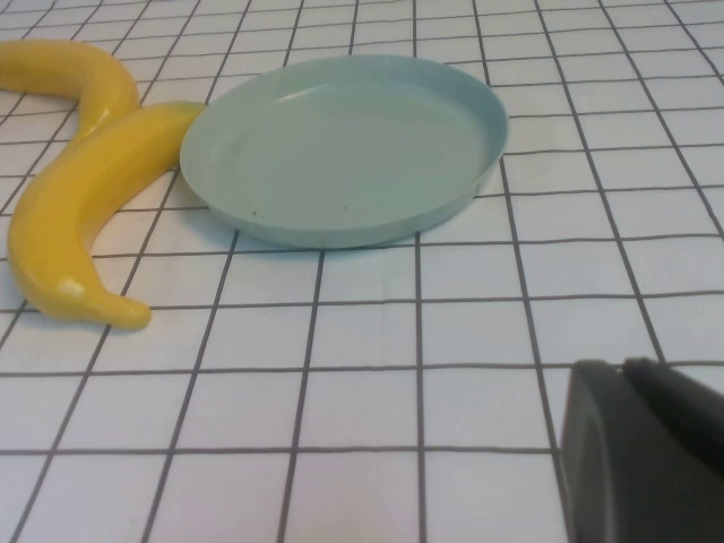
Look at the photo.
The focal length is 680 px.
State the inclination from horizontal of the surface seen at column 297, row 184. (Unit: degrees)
0
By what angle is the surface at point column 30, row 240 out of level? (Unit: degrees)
17
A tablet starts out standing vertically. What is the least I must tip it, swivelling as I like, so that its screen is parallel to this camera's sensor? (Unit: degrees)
42
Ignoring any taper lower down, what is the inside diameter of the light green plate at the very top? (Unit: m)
0.176
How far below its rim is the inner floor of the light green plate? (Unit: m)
0.017
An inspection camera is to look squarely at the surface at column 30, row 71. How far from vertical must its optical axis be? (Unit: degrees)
83
